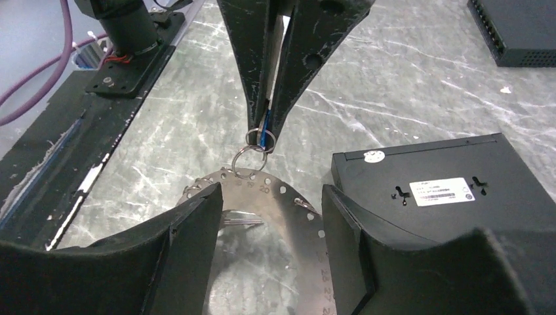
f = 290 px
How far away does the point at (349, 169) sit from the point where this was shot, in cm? Around 24.6 centimetres.
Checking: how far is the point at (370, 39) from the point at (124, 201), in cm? Around 37.2 centimetres.
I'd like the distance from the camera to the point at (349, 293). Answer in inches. Around 3.5 inches.
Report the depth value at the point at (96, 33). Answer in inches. Around 18.0 inches.
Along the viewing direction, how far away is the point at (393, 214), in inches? Around 8.6 inches.
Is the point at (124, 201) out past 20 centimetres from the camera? Yes.
